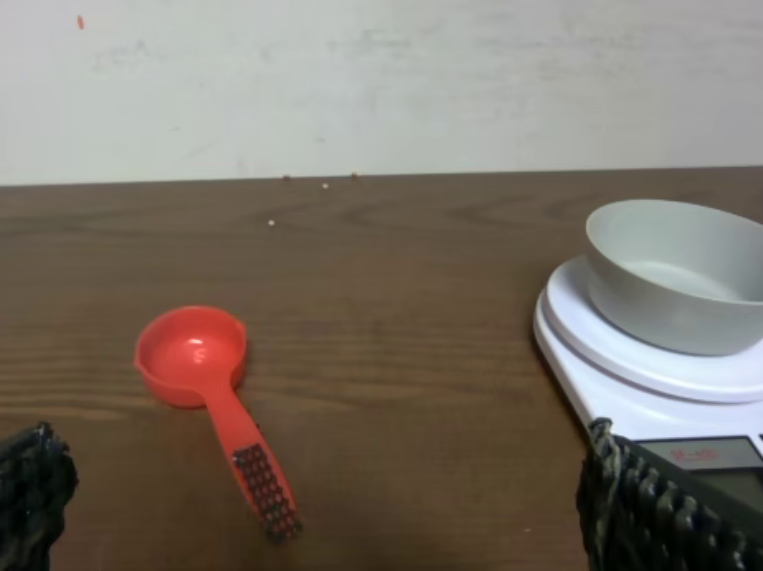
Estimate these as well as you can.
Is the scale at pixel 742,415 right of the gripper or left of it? right
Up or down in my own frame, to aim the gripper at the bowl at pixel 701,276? down
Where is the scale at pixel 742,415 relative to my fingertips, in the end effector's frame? 21.9 centimetres right, 11.9 centimetres down, 15.0 centimetres forward
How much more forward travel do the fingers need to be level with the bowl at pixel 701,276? 24.7 centimetres
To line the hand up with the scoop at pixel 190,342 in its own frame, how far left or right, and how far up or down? 8.9 centimetres left, 11.9 centimetres down
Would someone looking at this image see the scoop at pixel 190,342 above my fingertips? yes
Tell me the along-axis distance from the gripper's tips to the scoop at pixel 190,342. 22.0 centimetres
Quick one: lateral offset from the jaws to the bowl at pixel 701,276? 24.7 centimetres right
